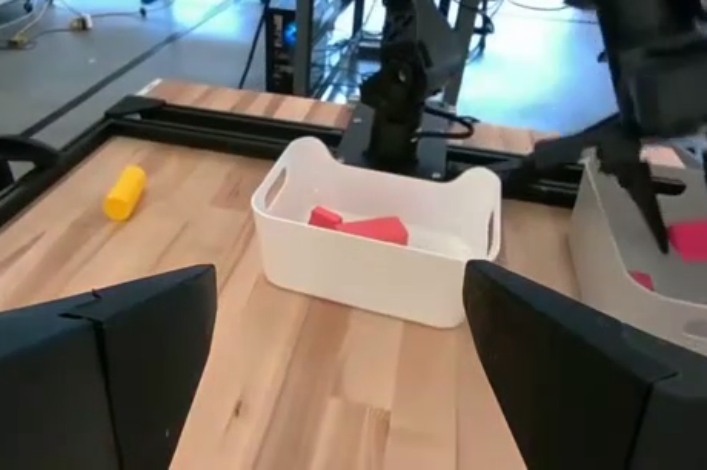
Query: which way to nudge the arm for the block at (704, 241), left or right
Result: Right.
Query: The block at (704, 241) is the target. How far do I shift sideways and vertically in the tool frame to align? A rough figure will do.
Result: 28 centimeters to the right, 9 centimeters down.
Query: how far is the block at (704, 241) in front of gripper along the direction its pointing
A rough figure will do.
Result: Roughly 22 centimeters.
